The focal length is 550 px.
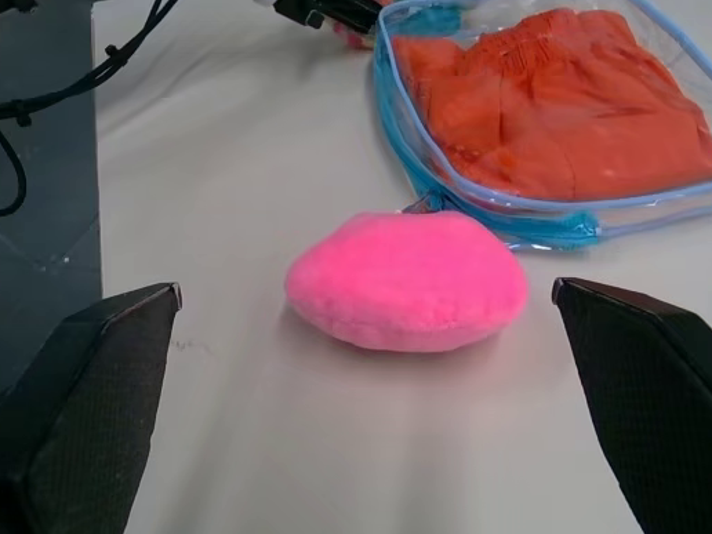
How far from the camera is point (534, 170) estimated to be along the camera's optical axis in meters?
0.281

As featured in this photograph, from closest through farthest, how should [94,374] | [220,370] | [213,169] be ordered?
1. [94,374]
2. [220,370]
3. [213,169]

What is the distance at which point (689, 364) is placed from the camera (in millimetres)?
68

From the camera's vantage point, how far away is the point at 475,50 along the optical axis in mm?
376

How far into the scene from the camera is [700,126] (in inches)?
11.80

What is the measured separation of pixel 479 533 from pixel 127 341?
5.86 inches

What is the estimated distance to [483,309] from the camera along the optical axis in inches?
8.41

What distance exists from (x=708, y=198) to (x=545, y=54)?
13.8cm

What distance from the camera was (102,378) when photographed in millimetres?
70

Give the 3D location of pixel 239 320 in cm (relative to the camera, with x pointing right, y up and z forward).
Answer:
(-5.5, -2.5, 25.7)

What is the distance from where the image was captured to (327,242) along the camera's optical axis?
0.236 meters

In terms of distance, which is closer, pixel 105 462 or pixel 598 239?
pixel 105 462

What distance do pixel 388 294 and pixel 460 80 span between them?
0.624 feet

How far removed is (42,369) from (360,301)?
156 mm

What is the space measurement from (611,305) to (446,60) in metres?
0.324

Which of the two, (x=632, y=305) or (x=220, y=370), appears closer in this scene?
(x=632, y=305)

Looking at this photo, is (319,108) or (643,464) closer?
(643,464)

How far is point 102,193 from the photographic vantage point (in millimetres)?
345

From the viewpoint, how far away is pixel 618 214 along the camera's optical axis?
10.69 inches

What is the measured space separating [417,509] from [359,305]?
3.00 inches

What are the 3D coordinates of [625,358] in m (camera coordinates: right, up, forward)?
(0.039, -0.013, 0.080)

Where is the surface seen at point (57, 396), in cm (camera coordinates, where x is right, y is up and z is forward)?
(-3.4, -1.5, 6.1)

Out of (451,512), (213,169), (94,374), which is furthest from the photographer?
(213,169)
